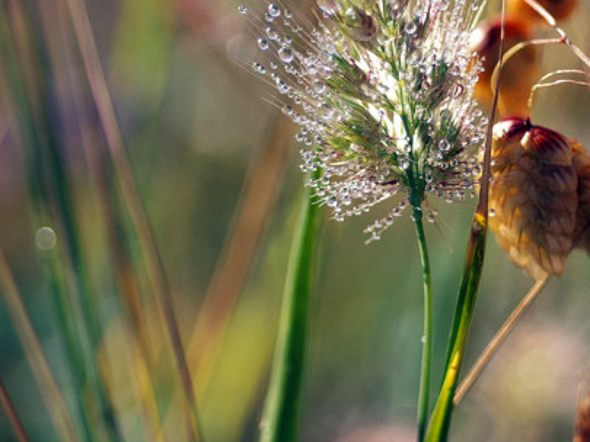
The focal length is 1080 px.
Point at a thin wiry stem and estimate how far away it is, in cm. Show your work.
Pixel: (429, 309)
Opposite edges: (411, 169), (423, 441)
Span in the image = √((423 - 411)² + (441 - 169)²) = 272 px
True span ≈ 2.4 cm
Distance from the camera = focal length × true span / span in the image = 1080 × 2.4 / 272 = 9.5 cm
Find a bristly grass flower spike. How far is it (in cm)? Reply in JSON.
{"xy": [376, 67], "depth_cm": 9.8}
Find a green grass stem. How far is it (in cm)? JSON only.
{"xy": [292, 334], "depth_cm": 10.7}
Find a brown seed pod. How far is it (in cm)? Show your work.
Pixel: (532, 196)
Opposite edges: (523, 120), (541, 277)
Span in the image = √((541 - 523)² + (277 - 120)²) = 158 px
True span ≈ 1.4 cm
Distance from the camera = focal length × true span / span in the image = 1080 × 1.4 / 158 = 9.6 cm
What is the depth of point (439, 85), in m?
0.10
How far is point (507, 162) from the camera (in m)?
0.10
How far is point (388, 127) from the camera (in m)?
0.10
